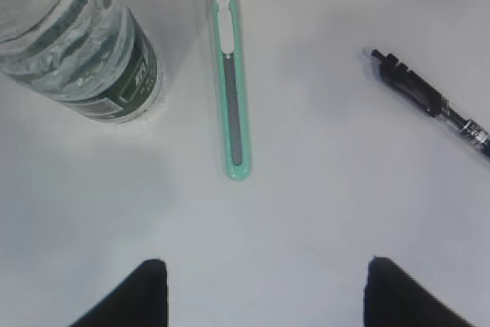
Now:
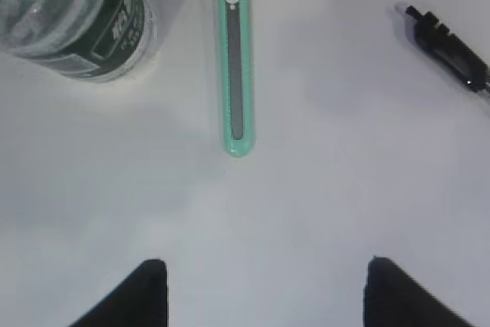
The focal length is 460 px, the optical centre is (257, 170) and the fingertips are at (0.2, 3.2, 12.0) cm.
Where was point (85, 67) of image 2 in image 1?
[112, 109]
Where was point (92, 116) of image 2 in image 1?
[111, 153]
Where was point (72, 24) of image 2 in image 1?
[109, 73]
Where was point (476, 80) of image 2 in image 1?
[433, 107]
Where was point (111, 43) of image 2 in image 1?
[133, 89]
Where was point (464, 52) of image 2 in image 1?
[421, 85]
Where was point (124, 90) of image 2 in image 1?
[139, 129]
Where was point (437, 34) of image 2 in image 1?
[398, 71]
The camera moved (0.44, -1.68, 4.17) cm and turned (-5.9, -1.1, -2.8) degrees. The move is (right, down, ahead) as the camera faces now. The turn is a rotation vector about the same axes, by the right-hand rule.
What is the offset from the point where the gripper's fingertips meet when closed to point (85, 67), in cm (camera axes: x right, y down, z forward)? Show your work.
Same point in image 1: (112, 109)
Lens distortion: small
Without the rotation = (112, 109) rotated by (5.9, 1.1, 2.8) degrees = (123, 54)
Parallax in x = 123 - 85 = 38 px
Pixels from centre = 123 - 257 = -134 px
Depth = (focal length × move right - pixels from centre × move ahead) / parallax = (460 × 0.44 - (-134) × 4.17) / 38 = (202.4 - (-558.78)) / 38 = 761.18 / 38 = 20.0 cm
Right of the camera = (x - centre x) × depth / focal length = (85 - 257) × 20.0 / 460 = -7.5 cm
Down from the camera = (y - centre y) × depth / focal length = (67 - 170) × 20.0 / 460 = -4.5 cm
From the fingertips = (right, down, depth) - fingertips = (-7.5, -4.5, 20.0) - (0.2, 3.2, 12.0) = (-7.7, -7.7, 8.0) cm
Would the fingertips close on that exact spot? no
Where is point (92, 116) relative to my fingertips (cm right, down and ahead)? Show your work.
Same point in image 1: (111, 153)
Lens distortion: small
Without the rotation = (111, 153) rotated by (5.9, 1.1, 2.8) degrees = (121, 99)
Parallax in x = 121 - 92 = 29 px
Pixels from centre = 121 - 257 = -136 px
Depth = (focal length × move right - pixels from centre × move ahead) / parallax = (460 × 0.44 - (-136) × 4.17) / 29 = (202.4 - (-567.12)) / 29 = 769.52 / 29 = 26.5 cm
Right of the camera = (x - centre x) × depth / focal length = (92 - 257) × 26.5 / 460 = -9.5 cm
Down from the camera = (y - centre y) × depth / focal length = (116 - 170) × 26.5 / 460 = -3.1 cm
From the fingertips = (right, down, depth) - fingertips = (-9.5, -3.1, 26.5) - (0.2, 3.2, 12.0) = (-9.7, -6.3, 14.5) cm
Would the fingertips close on that exact spot? no
